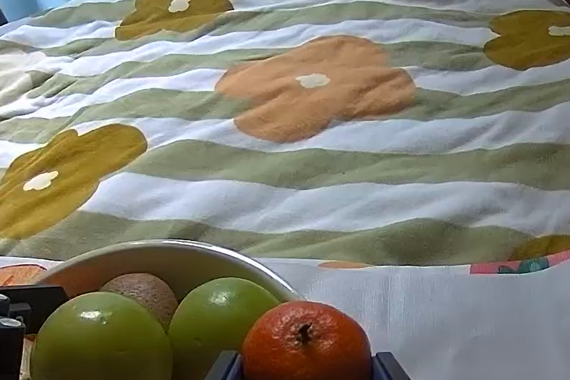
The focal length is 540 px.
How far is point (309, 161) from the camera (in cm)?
64.8
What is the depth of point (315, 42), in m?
0.85
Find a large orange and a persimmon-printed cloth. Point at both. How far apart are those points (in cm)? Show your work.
Large orange: at (304, 355), depth ≈ 12.9 cm
Persimmon-printed cloth: at (377, 113), depth ≈ 70.2 cm
Gap in the image plane ≈ 21.8 cm
Depth gap = 70.2 - 12.9 = 57.3 cm
Straight-line distance = √(gap in the image plane² + depth gap²) = √(21.8² + 57.3²) = 61.3 cm
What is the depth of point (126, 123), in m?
0.76
